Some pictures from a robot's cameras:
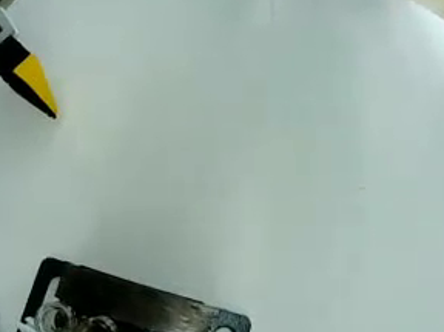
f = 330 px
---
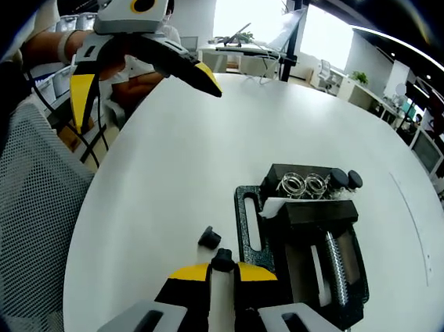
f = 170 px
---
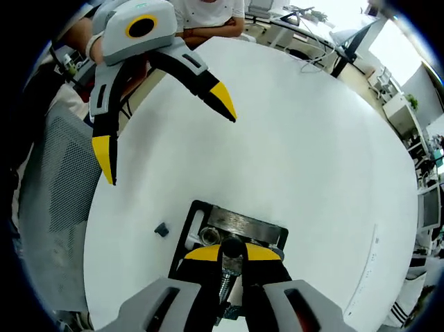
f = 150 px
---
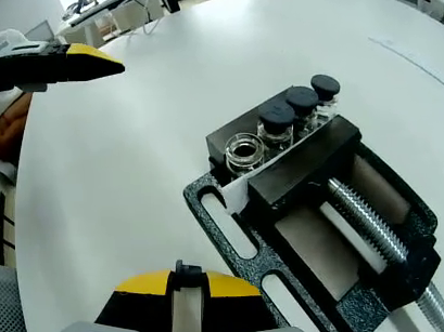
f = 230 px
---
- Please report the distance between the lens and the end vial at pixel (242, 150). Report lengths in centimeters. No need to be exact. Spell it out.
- twelve centimetres
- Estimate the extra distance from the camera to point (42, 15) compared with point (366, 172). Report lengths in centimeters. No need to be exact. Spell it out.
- two hundred thirteen centimetres
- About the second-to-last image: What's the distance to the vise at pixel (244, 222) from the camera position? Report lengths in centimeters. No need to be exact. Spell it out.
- fifteen centimetres
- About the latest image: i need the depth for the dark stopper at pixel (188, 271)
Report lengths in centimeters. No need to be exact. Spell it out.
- twelve centimetres
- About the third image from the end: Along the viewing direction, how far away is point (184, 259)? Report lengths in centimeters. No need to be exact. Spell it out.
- eleven centimetres
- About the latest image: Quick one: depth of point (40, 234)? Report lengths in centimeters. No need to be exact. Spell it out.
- fifteen centimetres
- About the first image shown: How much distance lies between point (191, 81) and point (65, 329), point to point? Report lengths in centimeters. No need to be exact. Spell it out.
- twenty-one centimetres
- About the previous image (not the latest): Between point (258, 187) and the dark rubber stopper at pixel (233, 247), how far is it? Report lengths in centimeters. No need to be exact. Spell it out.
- ten centimetres
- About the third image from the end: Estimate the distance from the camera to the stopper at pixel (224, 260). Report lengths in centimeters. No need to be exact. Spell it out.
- eleven centimetres
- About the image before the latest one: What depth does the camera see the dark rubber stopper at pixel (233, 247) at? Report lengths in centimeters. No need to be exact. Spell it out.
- twelve centimetres
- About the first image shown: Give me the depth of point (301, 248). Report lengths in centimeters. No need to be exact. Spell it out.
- twenty-one centimetres
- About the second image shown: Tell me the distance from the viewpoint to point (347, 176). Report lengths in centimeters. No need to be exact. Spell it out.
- eleven centimetres
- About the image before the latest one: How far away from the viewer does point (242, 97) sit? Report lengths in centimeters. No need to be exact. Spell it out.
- twenty-four centimetres
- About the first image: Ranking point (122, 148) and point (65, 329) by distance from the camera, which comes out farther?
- point (122, 148)
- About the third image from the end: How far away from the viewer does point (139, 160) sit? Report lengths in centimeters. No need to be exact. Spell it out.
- nineteen centimetres
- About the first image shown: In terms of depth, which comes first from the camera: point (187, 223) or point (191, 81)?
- point (187, 223)
